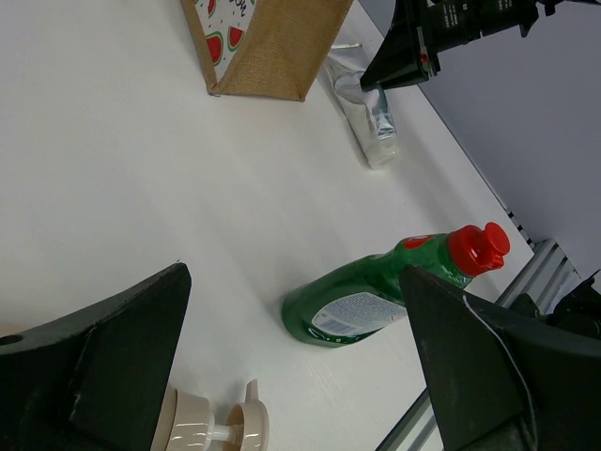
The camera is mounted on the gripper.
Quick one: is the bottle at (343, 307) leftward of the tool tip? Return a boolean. false
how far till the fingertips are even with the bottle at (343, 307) The bottle at (343, 307): 5.3 centimeters.
